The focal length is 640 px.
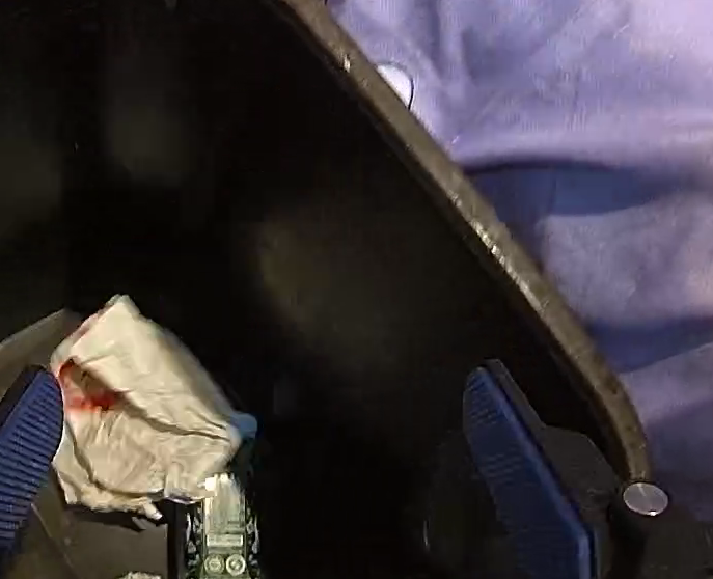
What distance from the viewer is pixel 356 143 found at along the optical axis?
21.8cm

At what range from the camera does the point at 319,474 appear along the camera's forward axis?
0.38 m

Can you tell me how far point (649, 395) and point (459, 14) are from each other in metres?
0.18

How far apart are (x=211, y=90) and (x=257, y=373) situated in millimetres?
185

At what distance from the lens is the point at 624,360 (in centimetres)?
24.3

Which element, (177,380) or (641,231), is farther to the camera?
(177,380)

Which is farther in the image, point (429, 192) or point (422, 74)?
point (422, 74)

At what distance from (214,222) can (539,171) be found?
6.73 inches

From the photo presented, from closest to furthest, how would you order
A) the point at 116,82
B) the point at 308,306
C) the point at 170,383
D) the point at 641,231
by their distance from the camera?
the point at 641,231, the point at 116,82, the point at 308,306, the point at 170,383

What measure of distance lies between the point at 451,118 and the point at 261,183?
89mm

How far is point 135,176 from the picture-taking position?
0.33 metres

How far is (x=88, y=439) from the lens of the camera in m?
0.36

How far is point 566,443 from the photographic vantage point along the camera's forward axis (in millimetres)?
95

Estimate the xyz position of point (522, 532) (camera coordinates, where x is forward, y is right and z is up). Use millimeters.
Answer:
(91, 26, -37)

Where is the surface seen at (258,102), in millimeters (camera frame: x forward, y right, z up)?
(245, -38, 75)

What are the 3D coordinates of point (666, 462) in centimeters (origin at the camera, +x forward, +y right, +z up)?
(22.7, 12.4, -7.1)

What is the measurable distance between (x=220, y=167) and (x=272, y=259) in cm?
5.1

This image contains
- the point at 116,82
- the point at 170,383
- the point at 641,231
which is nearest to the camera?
the point at 641,231

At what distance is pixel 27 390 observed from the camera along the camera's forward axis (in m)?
0.10

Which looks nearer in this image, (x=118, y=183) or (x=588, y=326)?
(x=588, y=326)

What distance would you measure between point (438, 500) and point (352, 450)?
0.06 meters

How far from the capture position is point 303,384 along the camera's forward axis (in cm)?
34.4

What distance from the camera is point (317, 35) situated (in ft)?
0.68
